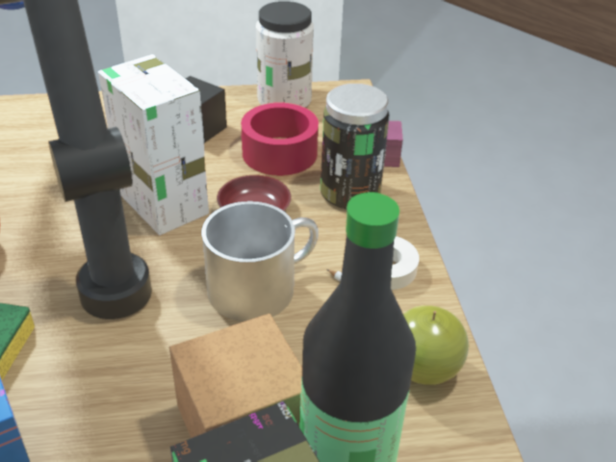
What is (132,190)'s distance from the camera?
0.88m

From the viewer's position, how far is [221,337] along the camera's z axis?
2.102 ft

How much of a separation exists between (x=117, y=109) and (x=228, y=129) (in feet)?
0.81

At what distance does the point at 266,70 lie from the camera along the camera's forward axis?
103.3 cm

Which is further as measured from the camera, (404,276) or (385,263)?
(404,276)

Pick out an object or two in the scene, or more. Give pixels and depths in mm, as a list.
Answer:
- box [159,141]: 790 mm
- bowl [254,192]: 923 mm
- bottle [359,347]: 466 mm

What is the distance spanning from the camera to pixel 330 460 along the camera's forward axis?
532mm

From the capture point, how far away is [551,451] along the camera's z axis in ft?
5.32

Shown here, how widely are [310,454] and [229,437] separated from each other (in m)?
0.05

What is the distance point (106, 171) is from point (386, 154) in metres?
0.42

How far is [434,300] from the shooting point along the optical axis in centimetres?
79.5

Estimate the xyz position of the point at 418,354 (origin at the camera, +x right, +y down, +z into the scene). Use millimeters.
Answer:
(98, 110, 670)

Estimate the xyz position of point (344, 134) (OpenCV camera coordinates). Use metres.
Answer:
(0.040, -0.108, 0.836)

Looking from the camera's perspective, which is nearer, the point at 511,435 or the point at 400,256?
the point at 511,435

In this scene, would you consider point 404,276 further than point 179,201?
No

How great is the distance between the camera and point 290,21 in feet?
3.23

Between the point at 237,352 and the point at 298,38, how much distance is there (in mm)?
516

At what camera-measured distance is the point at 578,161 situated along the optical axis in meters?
2.47
